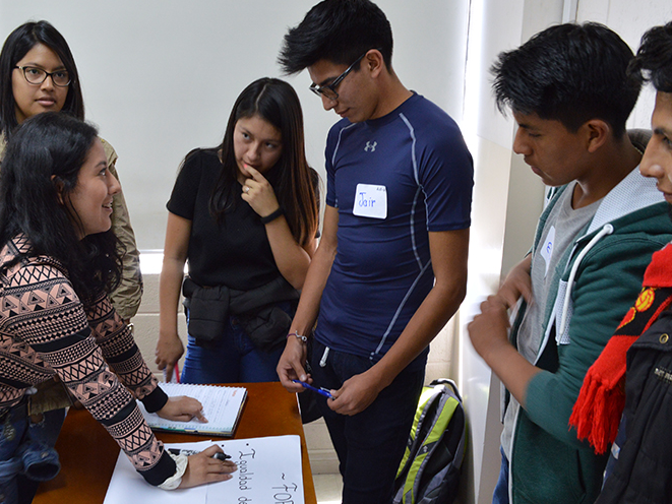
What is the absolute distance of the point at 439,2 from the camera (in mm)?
2411

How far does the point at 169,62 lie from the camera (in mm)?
2319

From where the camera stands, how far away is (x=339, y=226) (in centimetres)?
149

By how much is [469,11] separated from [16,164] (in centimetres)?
195

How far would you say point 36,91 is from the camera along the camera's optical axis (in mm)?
1554

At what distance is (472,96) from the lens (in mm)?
2473

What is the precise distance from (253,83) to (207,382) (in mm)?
886

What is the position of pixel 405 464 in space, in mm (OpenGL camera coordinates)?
(276, -859, -2387)

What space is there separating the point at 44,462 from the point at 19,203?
486 millimetres

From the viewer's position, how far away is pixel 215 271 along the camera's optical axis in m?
1.72

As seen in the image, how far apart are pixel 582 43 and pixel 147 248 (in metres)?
1.96

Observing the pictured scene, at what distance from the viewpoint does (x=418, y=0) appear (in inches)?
94.5

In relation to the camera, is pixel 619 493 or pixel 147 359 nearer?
pixel 619 493

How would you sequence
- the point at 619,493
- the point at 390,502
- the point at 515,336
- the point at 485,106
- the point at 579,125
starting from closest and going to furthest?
1. the point at 619,493
2. the point at 579,125
3. the point at 515,336
4. the point at 390,502
5. the point at 485,106

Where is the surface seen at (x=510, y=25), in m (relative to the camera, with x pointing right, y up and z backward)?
(0.58, 0.76, -2.01)

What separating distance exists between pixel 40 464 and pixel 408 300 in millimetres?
854

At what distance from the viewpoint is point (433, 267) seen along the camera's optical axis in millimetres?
1360

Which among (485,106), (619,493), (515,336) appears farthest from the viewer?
(485,106)

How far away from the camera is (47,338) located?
987 mm

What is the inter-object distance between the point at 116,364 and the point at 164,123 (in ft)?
4.52

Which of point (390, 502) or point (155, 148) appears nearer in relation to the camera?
point (390, 502)

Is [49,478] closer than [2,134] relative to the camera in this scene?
Yes

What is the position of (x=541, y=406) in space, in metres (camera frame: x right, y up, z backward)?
(0.31, -0.24, -0.92)
